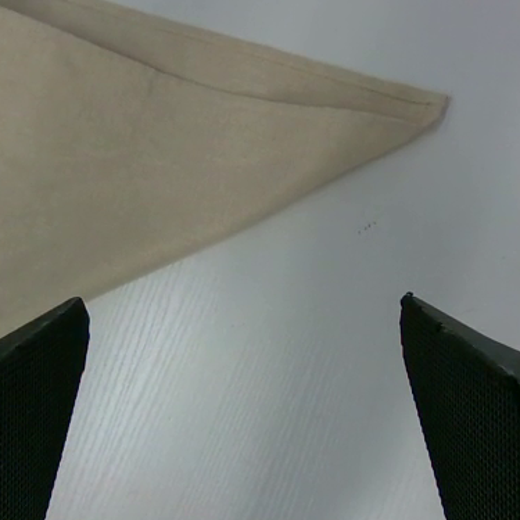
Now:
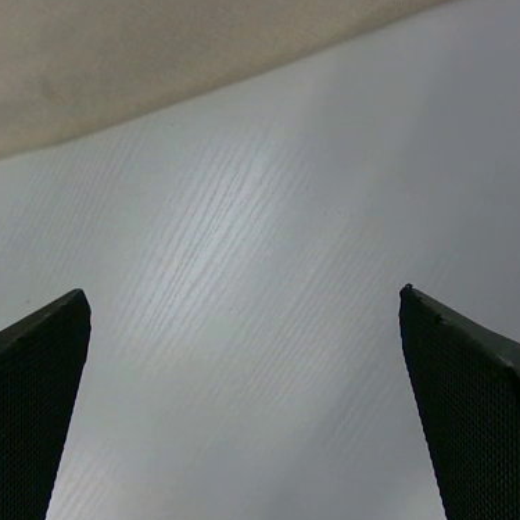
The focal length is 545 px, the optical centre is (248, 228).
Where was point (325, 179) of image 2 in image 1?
[228, 301]
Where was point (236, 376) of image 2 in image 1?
[182, 474]
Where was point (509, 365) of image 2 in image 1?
on the gripper
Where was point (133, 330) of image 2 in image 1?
[89, 453]
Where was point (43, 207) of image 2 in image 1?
out of view
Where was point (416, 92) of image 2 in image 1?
[283, 227]
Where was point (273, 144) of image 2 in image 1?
[185, 280]
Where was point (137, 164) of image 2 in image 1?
hidden
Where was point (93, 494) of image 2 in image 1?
out of view
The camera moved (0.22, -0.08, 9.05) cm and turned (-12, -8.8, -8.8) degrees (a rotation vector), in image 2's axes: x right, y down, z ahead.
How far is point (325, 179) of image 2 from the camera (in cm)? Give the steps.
In image 1: (228, 301)
Lens distortion: small
Without the rotation = (228, 301) rotated by (12, 8.8, 8.8) degrees = (310, 189)
Parallax in x = 310 - 325 = -15 px
Pixels from centre = 310 - 248 = 62 px
Depth = (focal length · move right - pixels from centre · move ahead) / parallax = (545 · 0.22 - 62 · 9.05) / (-15) = (119.9 - 561.1) / (-15) = -441.2 / (-15) = 29.4 cm
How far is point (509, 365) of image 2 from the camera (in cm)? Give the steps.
In image 1: it moves with the camera, so can't triangulate
Depth ≈ 9.2 cm
